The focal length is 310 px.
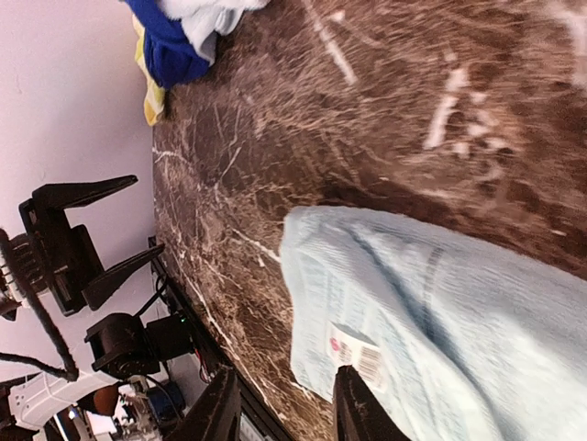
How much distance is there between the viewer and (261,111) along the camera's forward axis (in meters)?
0.217

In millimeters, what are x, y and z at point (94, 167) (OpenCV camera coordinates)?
(-315, -88, 450)

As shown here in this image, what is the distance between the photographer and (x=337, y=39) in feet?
0.498

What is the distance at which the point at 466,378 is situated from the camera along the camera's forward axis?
0.100 meters

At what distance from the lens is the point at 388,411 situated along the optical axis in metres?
0.153

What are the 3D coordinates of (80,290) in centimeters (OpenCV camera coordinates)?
(-17.1, 5.8, 22.0)

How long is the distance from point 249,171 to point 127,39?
361mm

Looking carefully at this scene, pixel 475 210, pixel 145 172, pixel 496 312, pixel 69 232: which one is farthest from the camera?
pixel 145 172

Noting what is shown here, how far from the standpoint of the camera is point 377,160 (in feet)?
0.495

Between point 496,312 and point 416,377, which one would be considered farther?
point 416,377

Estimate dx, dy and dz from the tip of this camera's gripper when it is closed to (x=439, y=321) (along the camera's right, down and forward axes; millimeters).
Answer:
(60, -13, 15)

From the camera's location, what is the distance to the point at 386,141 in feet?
0.472

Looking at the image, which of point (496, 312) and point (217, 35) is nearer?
point (496, 312)

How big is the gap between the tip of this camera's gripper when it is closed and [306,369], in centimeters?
12.2

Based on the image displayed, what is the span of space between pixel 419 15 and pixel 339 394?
15.4cm

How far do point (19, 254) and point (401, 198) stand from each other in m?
0.206

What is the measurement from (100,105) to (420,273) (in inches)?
19.72

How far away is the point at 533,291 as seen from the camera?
0.283 ft

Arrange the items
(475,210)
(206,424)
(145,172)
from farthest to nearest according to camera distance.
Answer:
(145,172)
(475,210)
(206,424)

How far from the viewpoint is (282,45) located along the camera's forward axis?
0.186 meters

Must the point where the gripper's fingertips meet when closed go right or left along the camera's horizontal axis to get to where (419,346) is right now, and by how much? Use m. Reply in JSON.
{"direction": "right", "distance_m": 0.055}

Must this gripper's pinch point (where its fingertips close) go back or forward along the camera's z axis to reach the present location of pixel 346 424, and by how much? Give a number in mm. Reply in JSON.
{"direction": "back", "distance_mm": 21}

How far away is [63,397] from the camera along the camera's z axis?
0.311 meters

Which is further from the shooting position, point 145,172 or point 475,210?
point 145,172

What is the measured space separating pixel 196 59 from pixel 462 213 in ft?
0.813

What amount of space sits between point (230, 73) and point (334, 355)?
0.227m

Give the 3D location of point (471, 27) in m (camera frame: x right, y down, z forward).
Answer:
(0.076, -0.079, 0.096)
